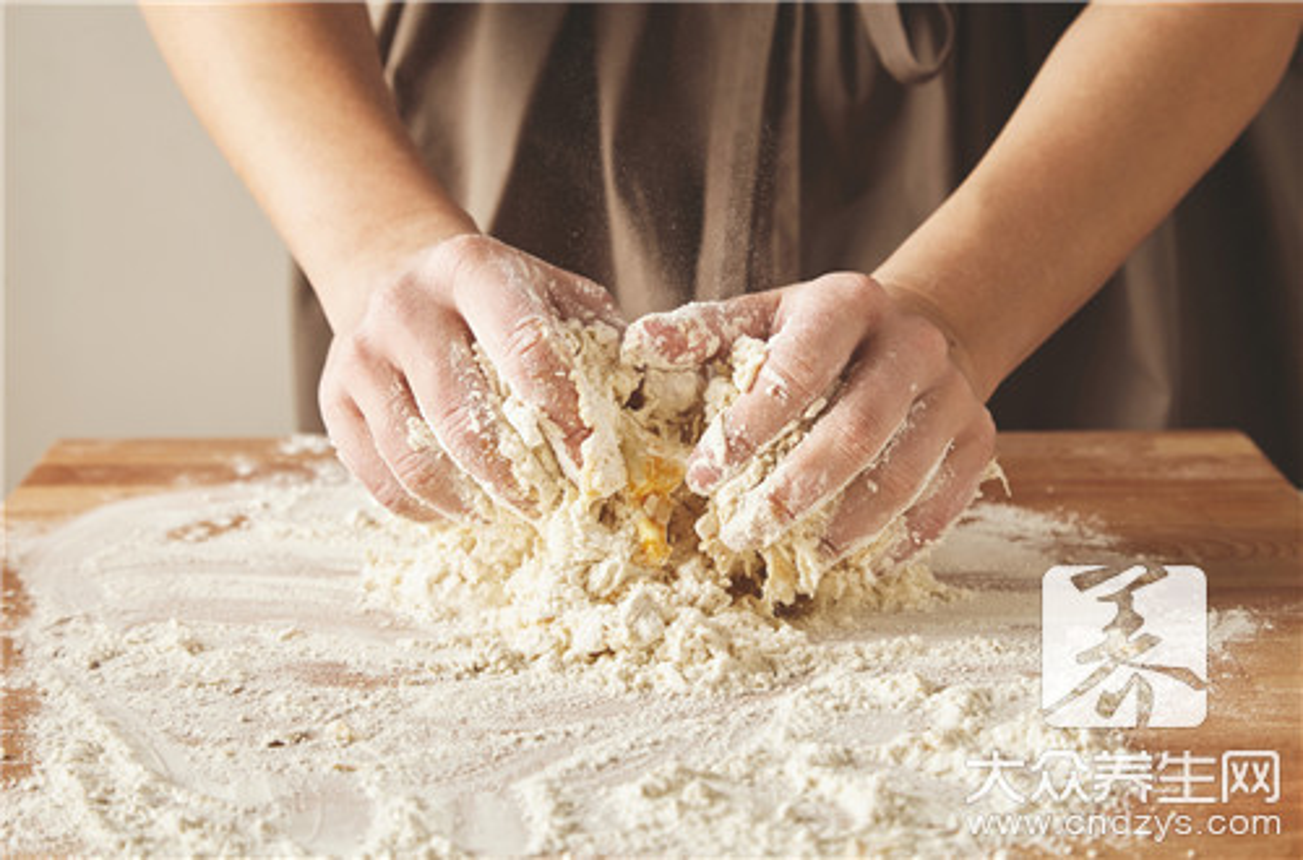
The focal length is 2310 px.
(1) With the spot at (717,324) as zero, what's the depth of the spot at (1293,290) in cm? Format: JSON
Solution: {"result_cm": 32.9}
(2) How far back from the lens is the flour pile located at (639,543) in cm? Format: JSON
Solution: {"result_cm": 87.9}
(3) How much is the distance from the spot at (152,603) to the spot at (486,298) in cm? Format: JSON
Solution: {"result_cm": 20.0}
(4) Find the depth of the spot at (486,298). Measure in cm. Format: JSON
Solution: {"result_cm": 86.1}
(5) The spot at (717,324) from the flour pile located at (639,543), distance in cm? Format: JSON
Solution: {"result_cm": 8.8}
